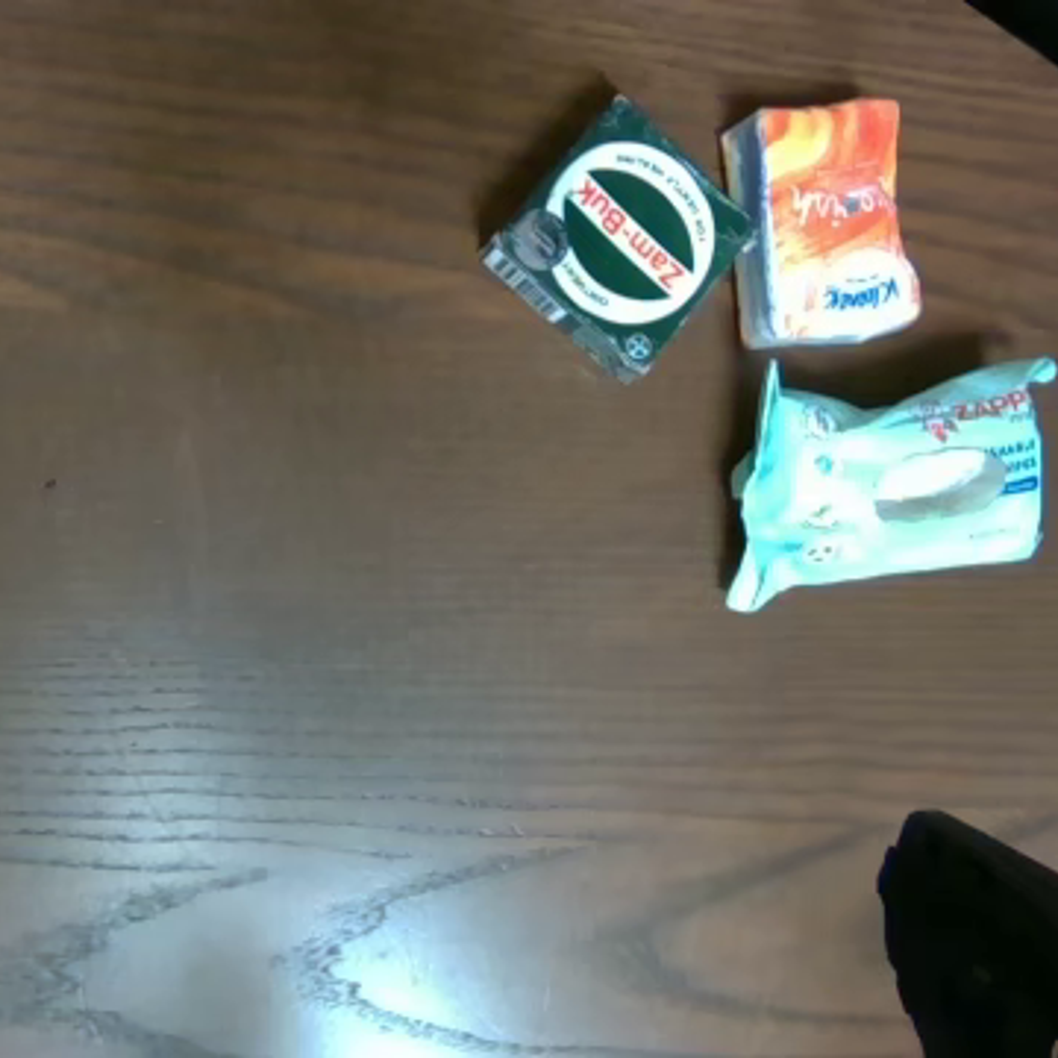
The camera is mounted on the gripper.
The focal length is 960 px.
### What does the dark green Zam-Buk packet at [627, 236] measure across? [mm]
Somewhere near 61 millimetres.

